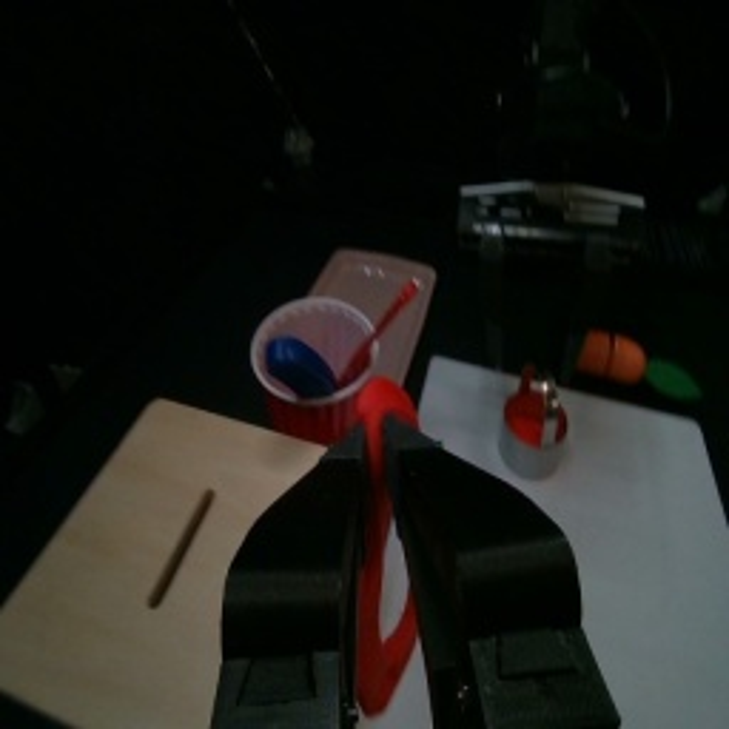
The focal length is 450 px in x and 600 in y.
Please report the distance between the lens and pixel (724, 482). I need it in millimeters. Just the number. 352
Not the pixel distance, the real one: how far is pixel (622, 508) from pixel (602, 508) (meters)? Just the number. 0.015
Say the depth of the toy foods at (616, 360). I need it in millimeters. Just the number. 411
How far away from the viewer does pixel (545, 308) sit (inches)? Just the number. 19.2
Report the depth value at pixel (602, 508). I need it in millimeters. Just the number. 343
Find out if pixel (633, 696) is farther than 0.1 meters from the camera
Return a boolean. True
